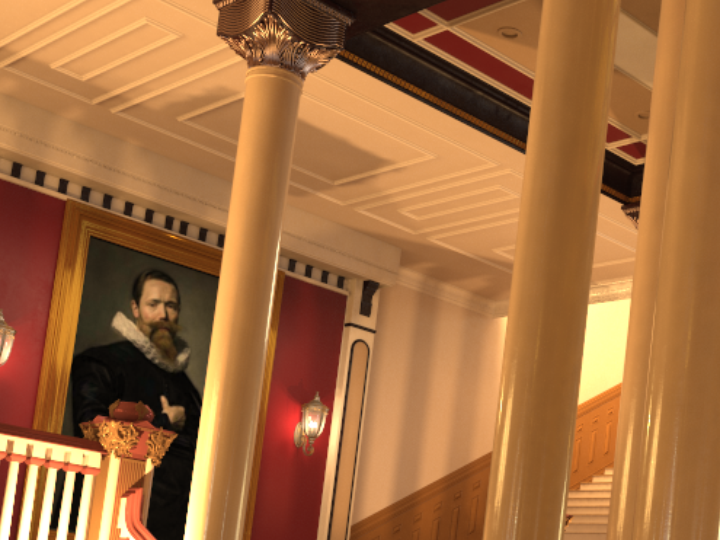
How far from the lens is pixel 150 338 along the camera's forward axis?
13.5 m

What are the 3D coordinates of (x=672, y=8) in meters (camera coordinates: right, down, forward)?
(1.53, -1.28, 6.44)

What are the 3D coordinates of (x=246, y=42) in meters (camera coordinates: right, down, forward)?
(-0.72, -1.41, 8.81)

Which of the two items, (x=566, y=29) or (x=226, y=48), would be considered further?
(x=226, y=48)

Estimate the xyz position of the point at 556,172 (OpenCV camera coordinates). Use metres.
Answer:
(0.84, -0.42, 5.59)

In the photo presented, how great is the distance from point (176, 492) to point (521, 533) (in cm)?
866

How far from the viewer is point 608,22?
5812 millimetres

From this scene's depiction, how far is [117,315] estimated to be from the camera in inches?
522

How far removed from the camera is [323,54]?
29.2 ft

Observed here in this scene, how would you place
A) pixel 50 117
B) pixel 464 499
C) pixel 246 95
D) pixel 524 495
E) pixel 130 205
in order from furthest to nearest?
pixel 464 499
pixel 130 205
pixel 50 117
pixel 246 95
pixel 524 495

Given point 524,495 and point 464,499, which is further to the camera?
point 464,499

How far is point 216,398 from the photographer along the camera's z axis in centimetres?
815

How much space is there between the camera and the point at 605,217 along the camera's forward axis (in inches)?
518

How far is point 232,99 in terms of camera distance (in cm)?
1173

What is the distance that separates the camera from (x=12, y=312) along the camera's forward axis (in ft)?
41.4

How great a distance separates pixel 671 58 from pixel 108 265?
8053 mm

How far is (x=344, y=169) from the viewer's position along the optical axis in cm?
1303

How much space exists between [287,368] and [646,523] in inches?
395

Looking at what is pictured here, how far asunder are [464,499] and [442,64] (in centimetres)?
760

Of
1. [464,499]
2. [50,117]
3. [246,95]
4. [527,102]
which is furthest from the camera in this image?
[464,499]

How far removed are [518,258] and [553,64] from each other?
865 millimetres

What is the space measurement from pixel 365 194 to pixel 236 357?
5.63 meters

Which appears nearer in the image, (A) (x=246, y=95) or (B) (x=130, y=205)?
(A) (x=246, y=95)
